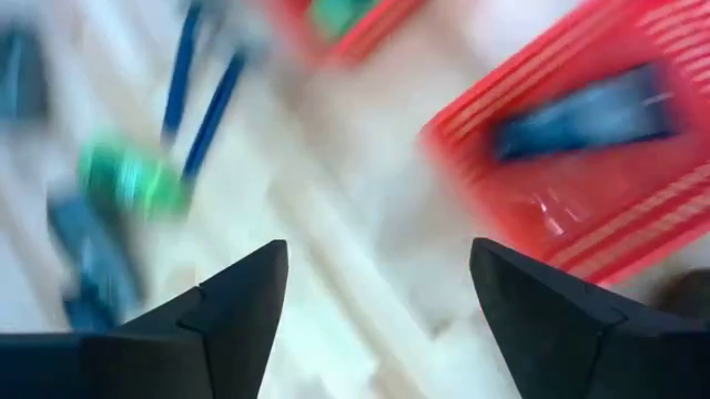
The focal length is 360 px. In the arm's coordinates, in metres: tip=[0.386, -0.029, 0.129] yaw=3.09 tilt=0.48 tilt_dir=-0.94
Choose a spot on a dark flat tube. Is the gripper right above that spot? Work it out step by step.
Dark flat tube: at (594, 111)
Going straight down, the gripper lands at: (434, 227)
Gap right in the image ≈ 0.089 m
Gap up in the image ≈ 0.068 m
Image right, in the arm's axes = (cos(yaw), sin(yaw)) = (cos(3.09), sin(3.09)) = (-0.999, 0.052)
Image up, in the arm's axes = (-sin(yaw), cos(yaw)) = (-0.052, -0.999)
Move = gap right × image right + gap up × image up = 0.089 × (-0.999, 0.052) + 0.068 × (-0.052, -0.999) = (-0.092, -0.063) m
Target = tip + move = (0.386, -0.029) + (-0.092, -0.063) = (0.294, -0.092) m
Distance to move = √((-0.092)² + (-0.063)²) = 0.112 m
Lined up (within 0.02 m)? 0.112 ≥ 0.02, so no
